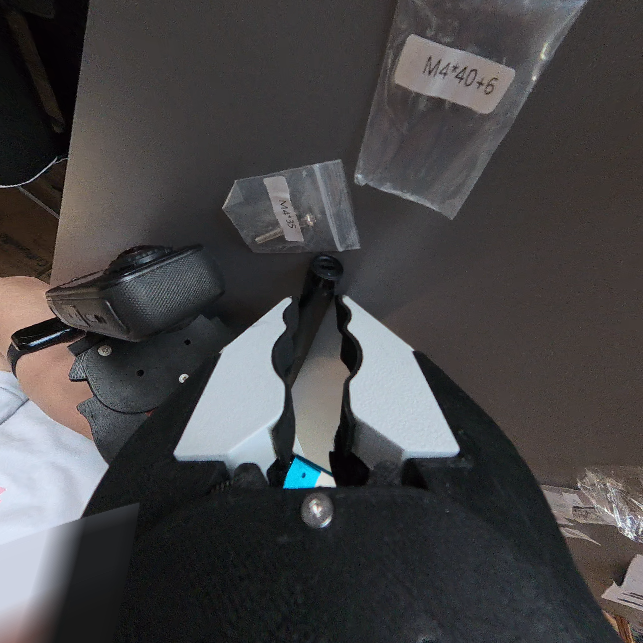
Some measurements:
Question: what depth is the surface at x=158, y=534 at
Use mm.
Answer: It's about 47 mm away.

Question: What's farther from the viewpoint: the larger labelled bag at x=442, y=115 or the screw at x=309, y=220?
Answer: I think the screw.

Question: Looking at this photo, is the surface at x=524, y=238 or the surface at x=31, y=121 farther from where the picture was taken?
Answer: Probably the surface at x=31, y=121.

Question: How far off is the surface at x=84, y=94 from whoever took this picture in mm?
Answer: I'd estimate 114 mm.

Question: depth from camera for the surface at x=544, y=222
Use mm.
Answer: I'd say 95 mm.

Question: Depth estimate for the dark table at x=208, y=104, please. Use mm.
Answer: The dark table at x=208, y=104 sits about 102 mm away.

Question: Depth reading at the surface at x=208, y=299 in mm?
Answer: Looks like 105 mm.

